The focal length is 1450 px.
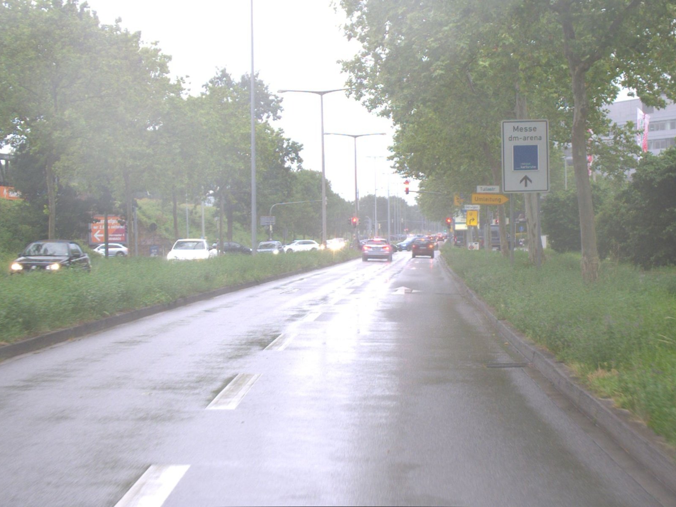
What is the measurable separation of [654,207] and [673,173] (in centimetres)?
264

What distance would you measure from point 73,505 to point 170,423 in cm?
298

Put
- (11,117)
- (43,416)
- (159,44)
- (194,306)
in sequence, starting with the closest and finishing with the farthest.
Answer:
(43,416), (194,306), (11,117), (159,44)

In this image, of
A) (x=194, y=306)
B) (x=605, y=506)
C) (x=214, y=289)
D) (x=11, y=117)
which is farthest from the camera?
(x=11, y=117)

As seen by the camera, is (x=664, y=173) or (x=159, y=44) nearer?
(x=664, y=173)

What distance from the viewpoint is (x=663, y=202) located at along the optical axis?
56.9 metres

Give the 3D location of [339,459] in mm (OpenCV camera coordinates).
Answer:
(7, 1376, 9727)

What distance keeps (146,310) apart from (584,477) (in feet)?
54.5

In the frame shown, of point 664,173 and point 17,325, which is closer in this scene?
point 17,325

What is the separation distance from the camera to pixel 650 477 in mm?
8847

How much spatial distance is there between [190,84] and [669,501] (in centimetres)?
6732

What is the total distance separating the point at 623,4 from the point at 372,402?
1598 cm

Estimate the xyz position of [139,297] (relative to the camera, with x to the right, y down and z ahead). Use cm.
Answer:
(-341, 75, 2479)

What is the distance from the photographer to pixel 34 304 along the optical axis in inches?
714

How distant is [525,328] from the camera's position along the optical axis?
769 inches

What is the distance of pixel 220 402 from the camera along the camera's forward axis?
12.4 meters

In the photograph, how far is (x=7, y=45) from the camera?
45685mm

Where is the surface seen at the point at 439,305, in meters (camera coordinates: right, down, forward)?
(1.94, 0.98, 27.57)

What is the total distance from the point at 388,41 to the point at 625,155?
21.0 metres

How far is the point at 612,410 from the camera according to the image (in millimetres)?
11267

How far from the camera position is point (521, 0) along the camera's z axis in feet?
86.6

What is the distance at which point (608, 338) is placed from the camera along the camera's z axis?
1338 cm

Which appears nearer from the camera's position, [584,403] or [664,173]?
[584,403]
